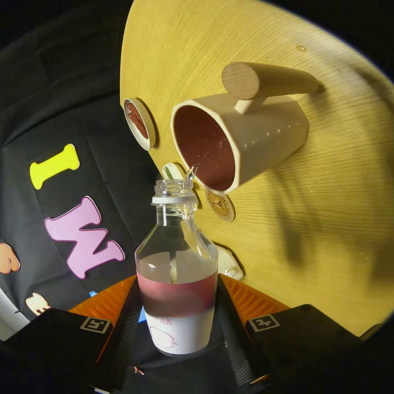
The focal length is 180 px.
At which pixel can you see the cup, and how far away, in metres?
[242, 136], 0.103 metres

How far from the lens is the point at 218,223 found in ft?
1.463

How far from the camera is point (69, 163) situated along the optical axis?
0.679 meters

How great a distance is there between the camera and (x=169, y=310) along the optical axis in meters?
0.097

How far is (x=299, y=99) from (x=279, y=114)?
2.72 inches

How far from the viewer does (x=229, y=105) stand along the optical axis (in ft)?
0.345

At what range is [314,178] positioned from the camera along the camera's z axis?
0.186 metres

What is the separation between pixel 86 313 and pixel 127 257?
68.4cm

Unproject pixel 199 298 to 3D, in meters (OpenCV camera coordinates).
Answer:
(0.003, 0.078, 0.102)

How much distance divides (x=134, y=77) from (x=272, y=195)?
0.538 metres

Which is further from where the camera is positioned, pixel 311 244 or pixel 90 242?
pixel 90 242

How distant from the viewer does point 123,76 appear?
459mm

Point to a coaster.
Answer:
(140, 124)

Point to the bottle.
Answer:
(176, 274)

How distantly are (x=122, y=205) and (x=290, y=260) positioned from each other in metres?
0.660

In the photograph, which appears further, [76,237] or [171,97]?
[76,237]

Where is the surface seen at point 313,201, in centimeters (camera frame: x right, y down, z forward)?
(15.4, 0.4, 20.1)

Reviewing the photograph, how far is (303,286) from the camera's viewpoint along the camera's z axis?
26.5 cm

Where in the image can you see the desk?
[345, 208]

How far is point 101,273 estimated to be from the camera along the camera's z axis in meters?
0.633

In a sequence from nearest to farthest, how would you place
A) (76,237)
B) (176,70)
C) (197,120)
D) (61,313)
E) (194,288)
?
(61,313), (194,288), (197,120), (176,70), (76,237)
